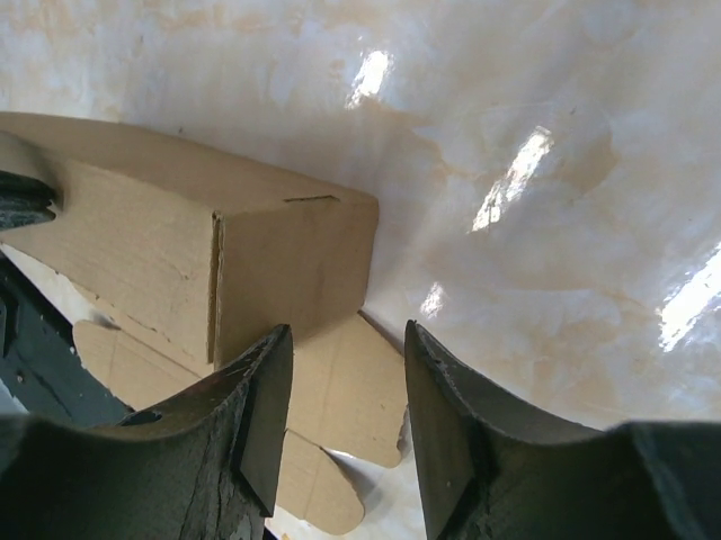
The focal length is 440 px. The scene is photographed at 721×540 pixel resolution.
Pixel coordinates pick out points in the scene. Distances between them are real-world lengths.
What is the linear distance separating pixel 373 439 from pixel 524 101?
0.17 metres

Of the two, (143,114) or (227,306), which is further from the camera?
(143,114)

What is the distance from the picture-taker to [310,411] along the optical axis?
0.24m

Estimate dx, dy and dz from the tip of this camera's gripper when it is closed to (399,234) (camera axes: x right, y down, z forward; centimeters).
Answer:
(2.0, -3.7, 4.1)

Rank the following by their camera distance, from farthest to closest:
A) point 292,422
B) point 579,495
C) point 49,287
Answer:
1. point 49,287
2. point 292,422
3. point 579,495

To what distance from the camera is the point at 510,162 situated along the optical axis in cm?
16.1

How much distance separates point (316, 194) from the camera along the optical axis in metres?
0.17

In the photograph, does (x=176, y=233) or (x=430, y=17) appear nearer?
(x=176, y=233)

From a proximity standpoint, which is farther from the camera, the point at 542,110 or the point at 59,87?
the point at 59,87

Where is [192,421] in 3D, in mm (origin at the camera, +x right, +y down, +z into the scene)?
(-27, 24, 71)

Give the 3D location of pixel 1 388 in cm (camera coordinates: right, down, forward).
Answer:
(-35.5, 11.4, 43.1)

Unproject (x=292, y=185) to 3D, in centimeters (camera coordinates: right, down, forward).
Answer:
(-2.7, -3.5, 17.4)

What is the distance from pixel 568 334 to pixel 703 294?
0.144ft

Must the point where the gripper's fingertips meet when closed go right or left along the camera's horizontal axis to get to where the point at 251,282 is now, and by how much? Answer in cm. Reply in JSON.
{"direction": "left", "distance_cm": 2.9}

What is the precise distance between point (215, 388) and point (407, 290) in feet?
0.38

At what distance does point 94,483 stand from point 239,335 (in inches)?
3.78

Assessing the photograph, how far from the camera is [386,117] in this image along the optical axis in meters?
0.18

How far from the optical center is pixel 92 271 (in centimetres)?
15.3

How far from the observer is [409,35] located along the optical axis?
168mm

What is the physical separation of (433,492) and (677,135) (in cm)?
12.9

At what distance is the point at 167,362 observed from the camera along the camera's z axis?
29.1 cm

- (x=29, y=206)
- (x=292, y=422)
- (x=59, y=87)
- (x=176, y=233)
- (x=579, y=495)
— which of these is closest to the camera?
(x=579, y=495)

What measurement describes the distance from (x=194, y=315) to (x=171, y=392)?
0.20 m

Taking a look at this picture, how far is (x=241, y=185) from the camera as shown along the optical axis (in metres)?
0.15

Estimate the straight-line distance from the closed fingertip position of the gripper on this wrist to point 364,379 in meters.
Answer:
0.07

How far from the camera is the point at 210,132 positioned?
0.23 metres

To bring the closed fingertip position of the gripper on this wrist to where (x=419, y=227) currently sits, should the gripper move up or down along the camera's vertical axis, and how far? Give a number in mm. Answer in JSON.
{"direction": "up", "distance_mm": 39}
